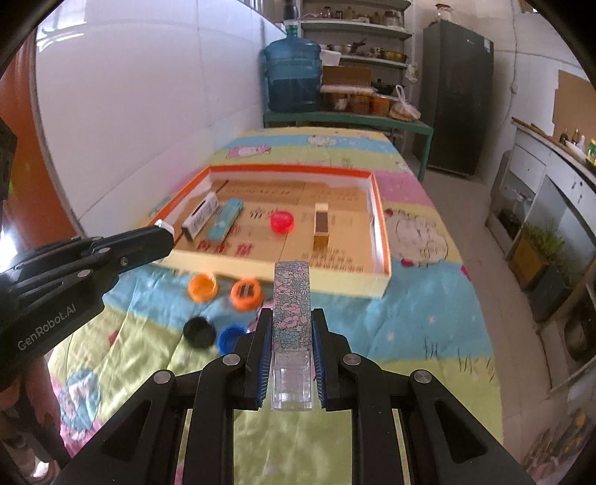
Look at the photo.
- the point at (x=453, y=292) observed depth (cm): 21.0
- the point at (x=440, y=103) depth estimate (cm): 130.1
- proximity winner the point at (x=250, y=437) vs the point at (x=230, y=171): point at (x=250, y=437)
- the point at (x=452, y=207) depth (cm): 129.7
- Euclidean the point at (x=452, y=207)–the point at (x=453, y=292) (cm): 147.5
